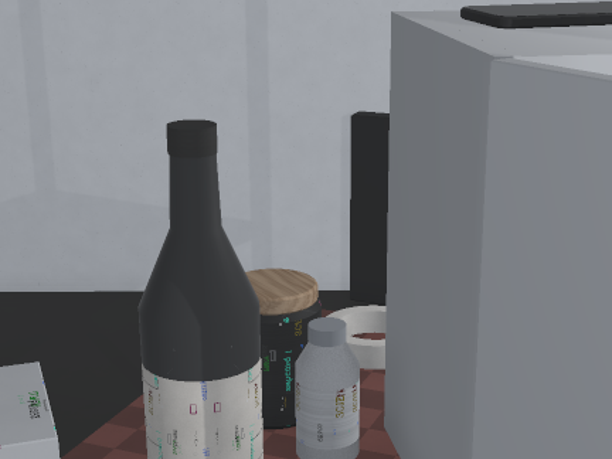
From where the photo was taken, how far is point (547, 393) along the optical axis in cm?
60.2

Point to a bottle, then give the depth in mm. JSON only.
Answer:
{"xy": [204, 349], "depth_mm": 659}

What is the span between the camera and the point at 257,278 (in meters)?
0.933

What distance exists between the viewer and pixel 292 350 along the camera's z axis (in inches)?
35.40

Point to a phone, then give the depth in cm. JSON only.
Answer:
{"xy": [573, 14], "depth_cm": 73.5}

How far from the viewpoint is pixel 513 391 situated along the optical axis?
62.5 centimetres

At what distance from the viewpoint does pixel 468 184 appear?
661 mm

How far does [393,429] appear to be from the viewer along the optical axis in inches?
35.17

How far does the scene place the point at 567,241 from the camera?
1.870 ft

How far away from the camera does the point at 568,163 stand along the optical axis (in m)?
0.560
